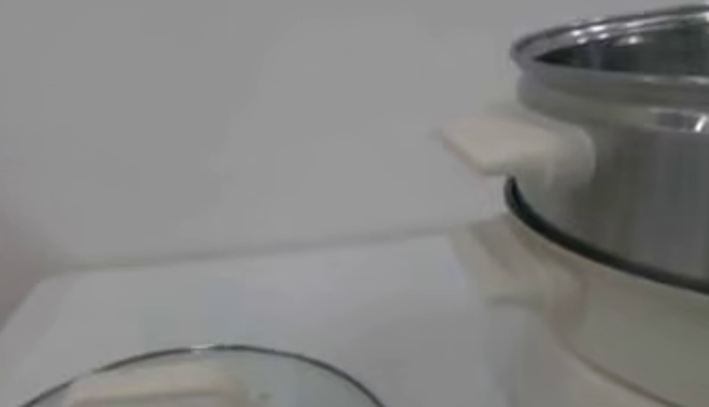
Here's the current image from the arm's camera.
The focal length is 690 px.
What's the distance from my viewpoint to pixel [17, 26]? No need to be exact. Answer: 0.63 m.
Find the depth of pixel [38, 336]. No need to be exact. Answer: 0.58 m.
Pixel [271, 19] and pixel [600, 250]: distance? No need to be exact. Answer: 0.44 m.
